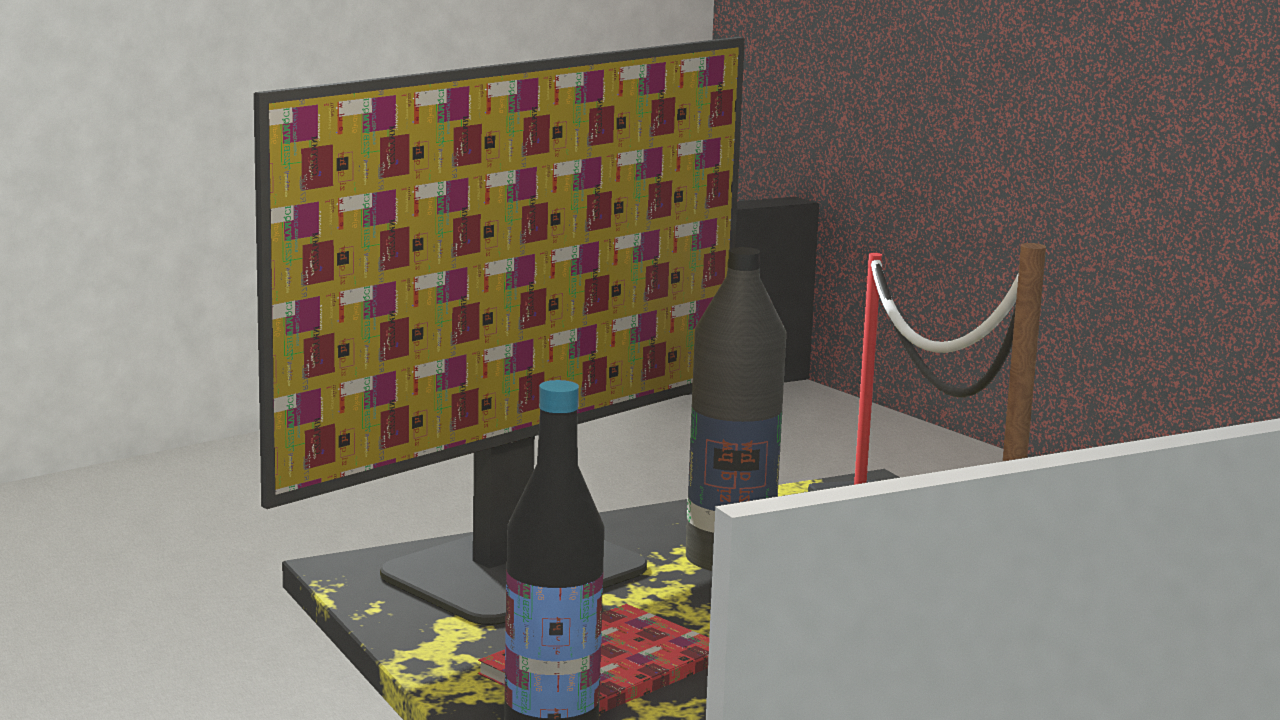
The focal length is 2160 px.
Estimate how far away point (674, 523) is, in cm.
222.4
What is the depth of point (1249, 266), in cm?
423.8
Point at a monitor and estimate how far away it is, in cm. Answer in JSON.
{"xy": [484, 273], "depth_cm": 196.0}
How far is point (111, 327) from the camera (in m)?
4.47
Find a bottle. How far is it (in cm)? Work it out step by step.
Pixel: (734, 402)
Opposite edges: (691, 407), (781, 411)
Size in pixels = √((781 - 691)² + (411 - 407)²) = 90 px
Actual size ≈ 8.6 cm
Depth = focal length · actual size / size in pixels = 2160 · 8.6 / 90 = 206.4 cm
